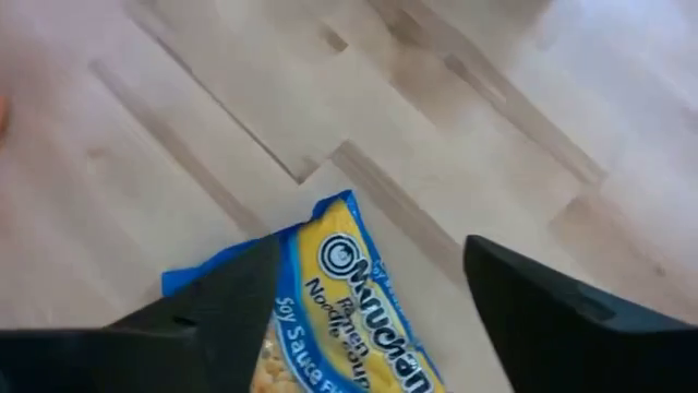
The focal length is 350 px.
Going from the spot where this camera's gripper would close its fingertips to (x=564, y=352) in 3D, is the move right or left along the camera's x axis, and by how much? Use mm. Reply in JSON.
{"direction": "right", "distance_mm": 30}

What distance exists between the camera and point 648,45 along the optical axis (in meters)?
0.233

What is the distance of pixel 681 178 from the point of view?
223 mm

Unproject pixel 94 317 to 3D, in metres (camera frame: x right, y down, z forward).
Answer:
(-0.157, 0.077, 0.219)

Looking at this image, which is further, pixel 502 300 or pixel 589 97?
pixel 589 97

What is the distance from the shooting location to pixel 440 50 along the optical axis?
9.25 inches

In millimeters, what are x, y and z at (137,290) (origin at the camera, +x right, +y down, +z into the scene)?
(-130, 61, 220)

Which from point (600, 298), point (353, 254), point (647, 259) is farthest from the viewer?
point (647, 259)

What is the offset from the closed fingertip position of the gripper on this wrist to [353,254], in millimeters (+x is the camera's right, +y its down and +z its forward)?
(-7, 14, 82)

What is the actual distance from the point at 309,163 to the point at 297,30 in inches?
3.59

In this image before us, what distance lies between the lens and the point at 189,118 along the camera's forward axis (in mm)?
231

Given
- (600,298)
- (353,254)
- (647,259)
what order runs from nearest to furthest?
1. (600,298)
2. (353,254)
3. (647,259)

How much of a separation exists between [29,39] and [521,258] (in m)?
0.320

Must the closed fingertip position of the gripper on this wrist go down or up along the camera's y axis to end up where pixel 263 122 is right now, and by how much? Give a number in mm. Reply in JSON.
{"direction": "up", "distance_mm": 64}

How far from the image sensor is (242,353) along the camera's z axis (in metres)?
0.077

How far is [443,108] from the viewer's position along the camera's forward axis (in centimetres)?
23.1

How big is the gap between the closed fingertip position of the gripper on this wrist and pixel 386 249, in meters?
0.114

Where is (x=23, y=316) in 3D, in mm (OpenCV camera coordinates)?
(-201, 76, 219)

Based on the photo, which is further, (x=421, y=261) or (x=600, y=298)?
(x=421, y=261)

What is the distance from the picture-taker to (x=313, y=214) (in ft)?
0.663

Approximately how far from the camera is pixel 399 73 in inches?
9.19

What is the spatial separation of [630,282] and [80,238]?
34.6 centimetres

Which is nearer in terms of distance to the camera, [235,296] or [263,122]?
[235,296]

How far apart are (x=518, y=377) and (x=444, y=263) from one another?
0.141 metres

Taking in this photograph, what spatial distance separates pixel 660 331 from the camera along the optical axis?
0.052 metres

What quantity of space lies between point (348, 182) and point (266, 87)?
8.3cm

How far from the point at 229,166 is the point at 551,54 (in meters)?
0.224
